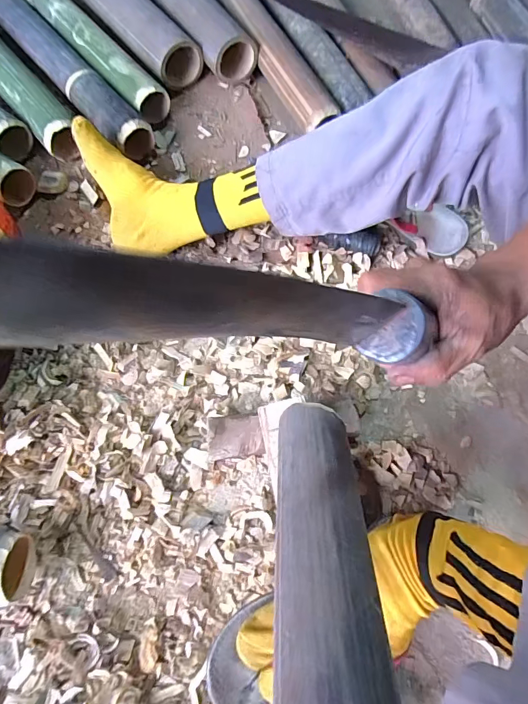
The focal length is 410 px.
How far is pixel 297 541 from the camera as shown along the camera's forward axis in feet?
0.877

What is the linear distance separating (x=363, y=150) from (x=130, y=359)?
0.351 m

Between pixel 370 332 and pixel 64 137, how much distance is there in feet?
1.835

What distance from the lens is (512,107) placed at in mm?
326

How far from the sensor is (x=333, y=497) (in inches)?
11.35

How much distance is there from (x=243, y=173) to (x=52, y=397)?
33.5cm

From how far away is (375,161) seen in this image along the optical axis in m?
0.408

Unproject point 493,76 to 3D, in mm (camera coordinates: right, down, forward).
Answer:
(204, -246, 338)

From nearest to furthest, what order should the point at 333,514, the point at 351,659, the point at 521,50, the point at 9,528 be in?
the point at 351,659 < the point at 333,514 < the point at 521,50 < the point at 9,528

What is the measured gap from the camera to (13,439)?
0.450m

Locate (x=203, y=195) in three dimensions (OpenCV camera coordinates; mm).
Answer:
(-74, -195, 492)

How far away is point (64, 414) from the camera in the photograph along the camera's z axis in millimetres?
469

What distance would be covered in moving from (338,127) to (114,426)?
0.409m

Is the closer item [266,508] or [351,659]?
[351,659]

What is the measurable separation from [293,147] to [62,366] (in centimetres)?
36.4

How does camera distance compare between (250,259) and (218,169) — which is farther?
(218,169)

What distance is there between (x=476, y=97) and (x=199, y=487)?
0.466 m

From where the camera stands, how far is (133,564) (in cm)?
43.6

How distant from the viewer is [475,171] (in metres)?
0.374

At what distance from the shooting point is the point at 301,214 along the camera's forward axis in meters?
0.466

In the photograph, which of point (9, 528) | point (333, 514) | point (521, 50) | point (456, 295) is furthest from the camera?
point (9, 528)

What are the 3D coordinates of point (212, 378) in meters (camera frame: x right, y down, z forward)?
(-0.060, 0.030, 0.495)

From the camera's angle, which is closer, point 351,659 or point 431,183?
point 351,659
